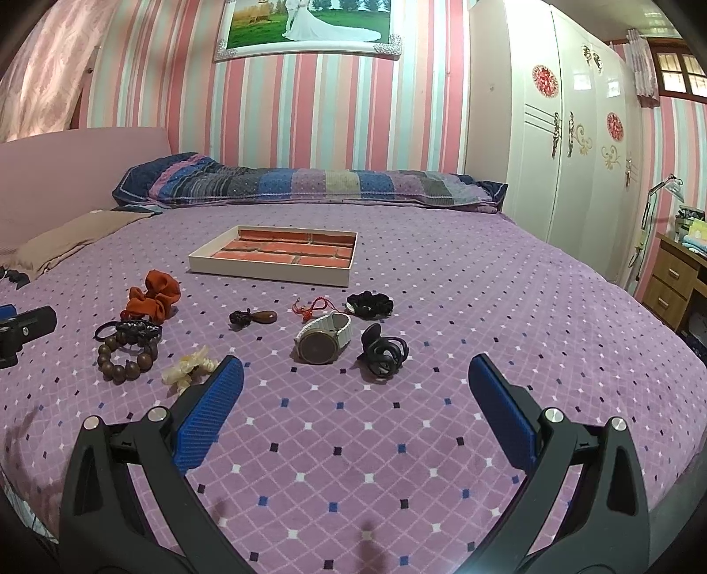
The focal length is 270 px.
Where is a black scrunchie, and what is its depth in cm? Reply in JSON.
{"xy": [366, 305], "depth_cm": 41.9}
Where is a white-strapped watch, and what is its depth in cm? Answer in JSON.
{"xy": [320, 341], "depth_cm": 29.0}
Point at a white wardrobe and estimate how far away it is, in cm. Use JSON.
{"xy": [556, 128], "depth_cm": 109.5}
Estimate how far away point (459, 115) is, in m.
1.616
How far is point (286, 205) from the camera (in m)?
1.139
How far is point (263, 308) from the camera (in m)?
0.393
